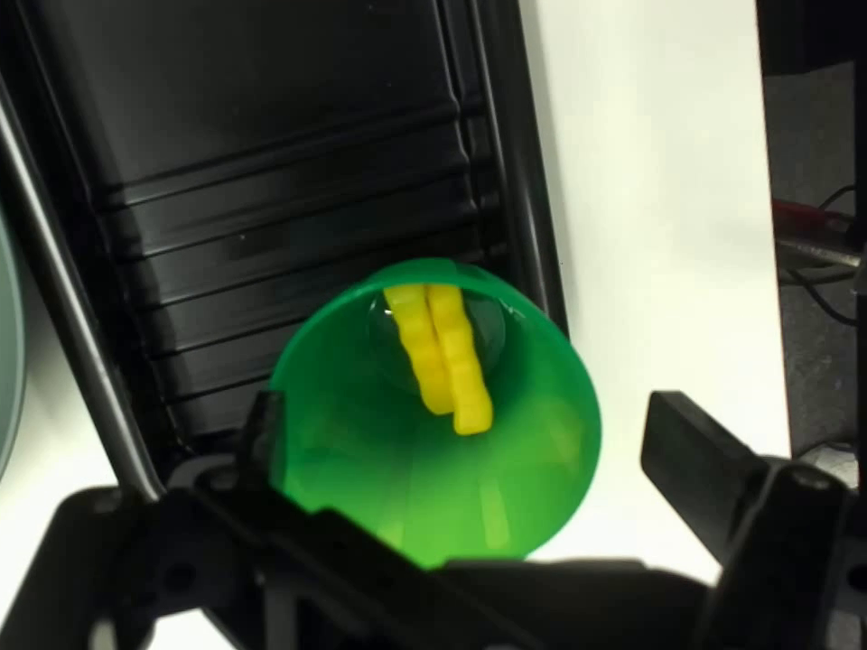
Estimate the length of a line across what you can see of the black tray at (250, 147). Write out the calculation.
Physical size ≈ 15.5 cm
Edges: (27, 253), (524, 48)
Size in pixels = √((524 - 27)² + (253 - 48)²) = 538 px
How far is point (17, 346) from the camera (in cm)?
19.2
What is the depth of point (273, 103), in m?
0.21
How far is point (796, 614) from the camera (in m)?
0.08
